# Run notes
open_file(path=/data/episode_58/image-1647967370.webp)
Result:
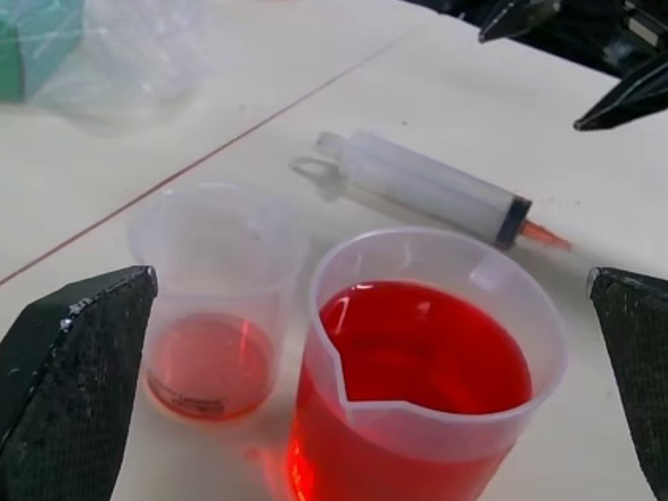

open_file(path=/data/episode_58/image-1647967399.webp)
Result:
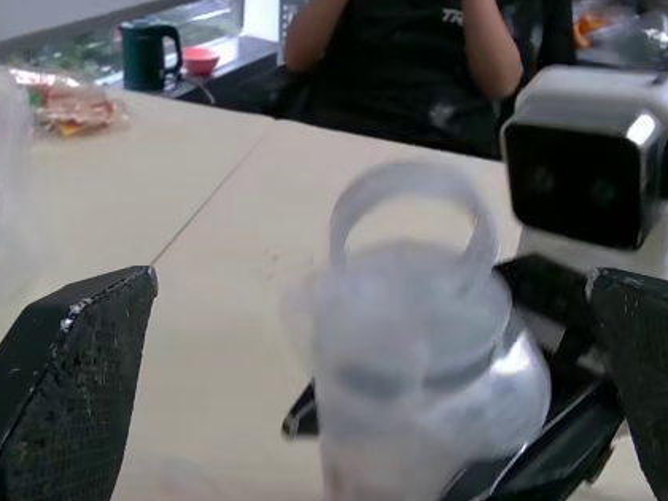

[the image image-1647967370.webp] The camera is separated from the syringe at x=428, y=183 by 42.2cm.
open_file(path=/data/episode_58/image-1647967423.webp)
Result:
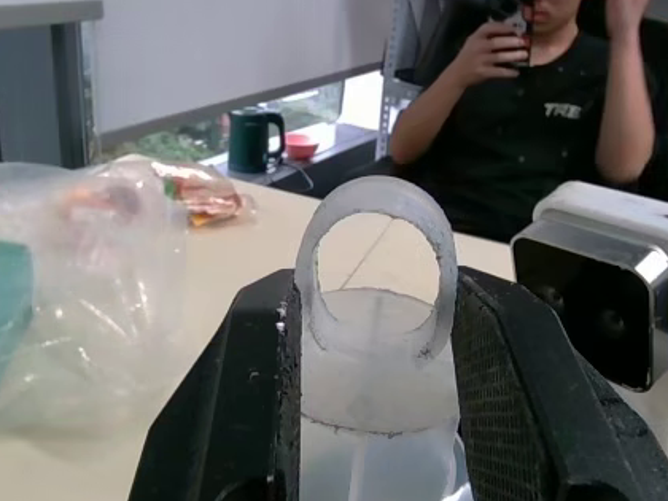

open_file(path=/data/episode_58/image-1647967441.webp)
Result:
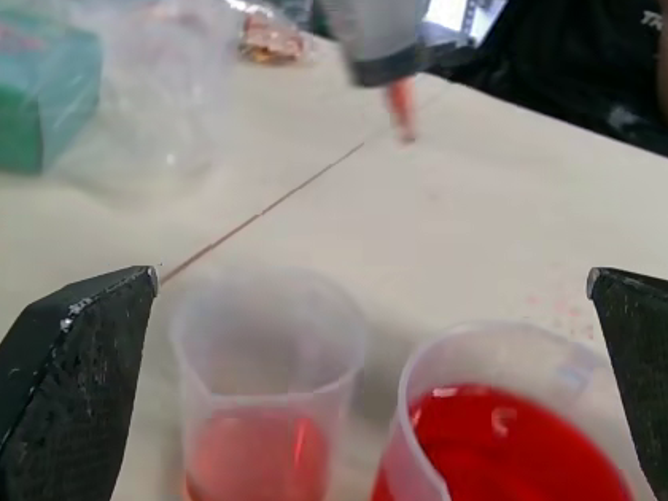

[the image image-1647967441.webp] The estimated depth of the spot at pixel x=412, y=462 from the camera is 18.2cm.
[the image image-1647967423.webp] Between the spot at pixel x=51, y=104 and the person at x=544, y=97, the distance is 81.5cm.
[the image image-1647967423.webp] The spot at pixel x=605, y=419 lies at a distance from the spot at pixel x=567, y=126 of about 111.2cm.
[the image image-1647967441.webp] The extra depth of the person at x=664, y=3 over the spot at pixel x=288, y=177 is 48.5cm.
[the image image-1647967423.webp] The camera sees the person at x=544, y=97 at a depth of 108.6cm.
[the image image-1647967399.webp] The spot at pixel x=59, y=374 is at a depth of 6.8cm.
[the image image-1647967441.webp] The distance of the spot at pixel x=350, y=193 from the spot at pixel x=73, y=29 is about 24.8cm.
